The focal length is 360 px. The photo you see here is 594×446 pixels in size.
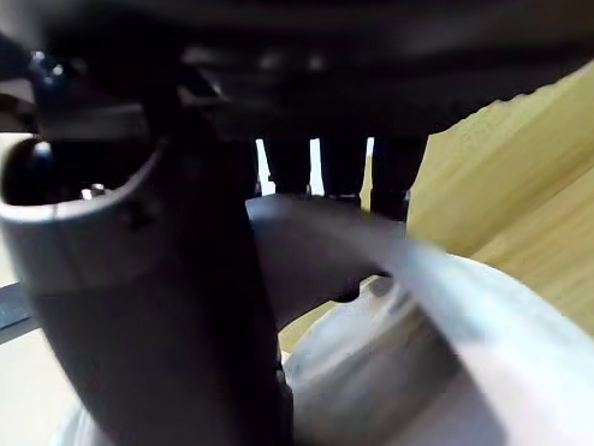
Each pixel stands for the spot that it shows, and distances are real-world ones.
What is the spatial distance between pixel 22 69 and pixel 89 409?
58 mm

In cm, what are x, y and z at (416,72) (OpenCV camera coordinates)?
(1.8, -2.3, 5.5)

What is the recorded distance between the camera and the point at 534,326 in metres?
0.07

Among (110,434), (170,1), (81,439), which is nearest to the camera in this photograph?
(170,1)

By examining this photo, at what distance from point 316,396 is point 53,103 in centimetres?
9.6

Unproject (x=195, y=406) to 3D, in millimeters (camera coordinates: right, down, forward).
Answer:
(-18, 32, 63)

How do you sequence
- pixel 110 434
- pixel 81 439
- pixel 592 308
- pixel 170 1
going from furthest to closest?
pixel 592 308, pixel 81 439, pixel 110 434, pixel 170 1

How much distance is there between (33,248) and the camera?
0.05 metres

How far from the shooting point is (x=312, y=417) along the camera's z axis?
3.96 inches

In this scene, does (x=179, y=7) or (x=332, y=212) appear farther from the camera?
(x=332, y=212)

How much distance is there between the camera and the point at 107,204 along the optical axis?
0.05 m

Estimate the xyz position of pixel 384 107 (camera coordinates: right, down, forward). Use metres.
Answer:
(0.015, -0.020, 0.062)

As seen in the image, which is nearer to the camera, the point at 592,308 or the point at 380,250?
the point at 380,250

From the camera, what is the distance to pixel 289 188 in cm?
11.1

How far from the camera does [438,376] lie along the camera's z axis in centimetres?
9.2

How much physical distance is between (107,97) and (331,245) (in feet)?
0.18

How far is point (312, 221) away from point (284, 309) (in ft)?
0.07

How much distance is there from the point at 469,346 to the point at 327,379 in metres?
0.05

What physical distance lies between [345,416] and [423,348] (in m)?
0.03

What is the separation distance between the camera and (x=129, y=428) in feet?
0.21

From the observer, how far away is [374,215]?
94 mm

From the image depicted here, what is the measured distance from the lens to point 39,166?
57mm

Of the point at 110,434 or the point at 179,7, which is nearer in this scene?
the point at 179,7
